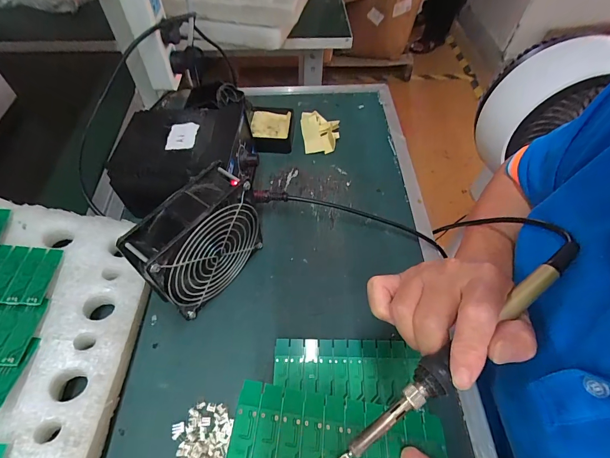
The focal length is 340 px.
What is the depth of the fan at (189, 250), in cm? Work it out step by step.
Opposite edges: (142, 276), (248, 181)
Real size ≈ 14.1 cm
Size in the image = sqrt((248 - 142)^2 + (276 - 181)^2) = 142 px
Depth = focal length * real size / size in the image = 340 * 14.1 / 142 = 33.8 cm
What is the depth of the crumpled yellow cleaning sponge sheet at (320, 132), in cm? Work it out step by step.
Opposite edges: (315, 110), (315, 153)
Real size ≈ 6.4 cm
Size in the image = 153 - 110 = 43 px
Depth = focal length * real size / size in the image = 340 * 6.4 / 43 = 50.6 cm
